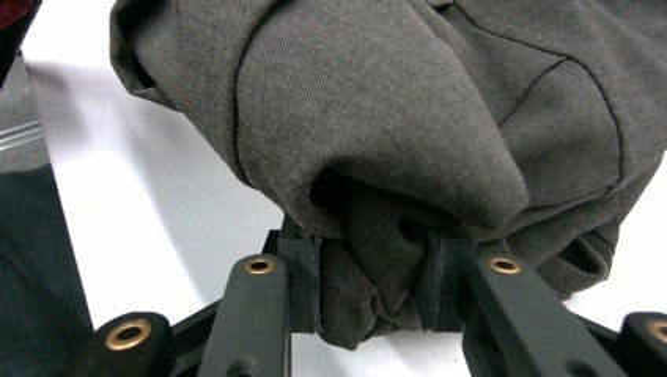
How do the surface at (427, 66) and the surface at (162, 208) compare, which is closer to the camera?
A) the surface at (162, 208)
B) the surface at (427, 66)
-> B
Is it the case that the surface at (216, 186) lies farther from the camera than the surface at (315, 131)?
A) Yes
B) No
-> A
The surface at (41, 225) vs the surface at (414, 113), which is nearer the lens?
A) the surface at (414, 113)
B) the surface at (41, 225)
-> A
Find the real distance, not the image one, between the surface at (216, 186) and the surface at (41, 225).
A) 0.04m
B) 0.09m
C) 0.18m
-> C
